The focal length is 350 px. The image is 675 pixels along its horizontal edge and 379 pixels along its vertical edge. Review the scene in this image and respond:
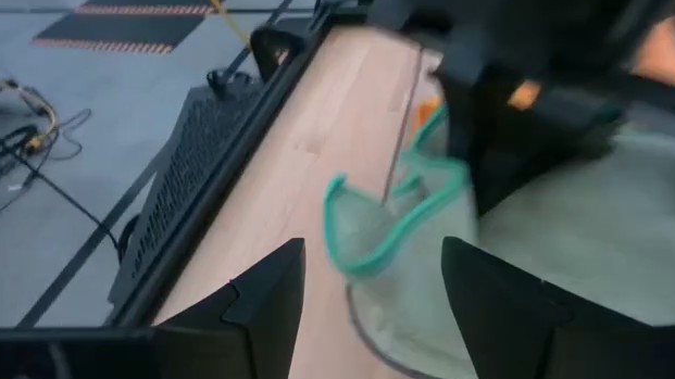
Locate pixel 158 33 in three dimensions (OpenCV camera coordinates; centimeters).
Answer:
(-129.5, -113.0, 255.4)

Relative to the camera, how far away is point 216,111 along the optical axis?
2.763ft

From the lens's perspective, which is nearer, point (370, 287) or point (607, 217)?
point (370, 287)

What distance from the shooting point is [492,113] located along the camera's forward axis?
15.6cm

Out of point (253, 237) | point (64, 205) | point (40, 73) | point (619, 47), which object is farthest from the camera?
point (40, 73)

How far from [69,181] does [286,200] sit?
1.928 meters

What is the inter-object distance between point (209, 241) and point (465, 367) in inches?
8.01

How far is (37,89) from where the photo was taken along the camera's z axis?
236.4cm

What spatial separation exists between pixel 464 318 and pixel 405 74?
320 mm

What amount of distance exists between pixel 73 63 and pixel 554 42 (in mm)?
3194

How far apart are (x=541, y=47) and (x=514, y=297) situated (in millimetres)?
113

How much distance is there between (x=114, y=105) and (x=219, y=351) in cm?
246.6

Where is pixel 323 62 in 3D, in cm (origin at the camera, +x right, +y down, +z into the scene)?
(-1.6, -14.6, 40.6)

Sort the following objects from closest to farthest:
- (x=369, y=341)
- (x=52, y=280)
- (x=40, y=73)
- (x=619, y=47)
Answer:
(x=619, y=47) < (x=369, y=341) < (x=52, y=280) < (x=40, y=73)

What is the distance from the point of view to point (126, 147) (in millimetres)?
1824

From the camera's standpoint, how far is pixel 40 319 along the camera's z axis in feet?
4.271

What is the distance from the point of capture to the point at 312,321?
22.6 cm

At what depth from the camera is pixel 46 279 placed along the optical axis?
55.30 inches

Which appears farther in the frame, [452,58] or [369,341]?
[369,341]

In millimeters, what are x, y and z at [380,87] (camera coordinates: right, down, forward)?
(44, -104, 360)

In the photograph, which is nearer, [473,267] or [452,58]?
[473,267]

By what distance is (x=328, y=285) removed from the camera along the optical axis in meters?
0.240

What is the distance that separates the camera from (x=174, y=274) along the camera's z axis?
10.38 inches
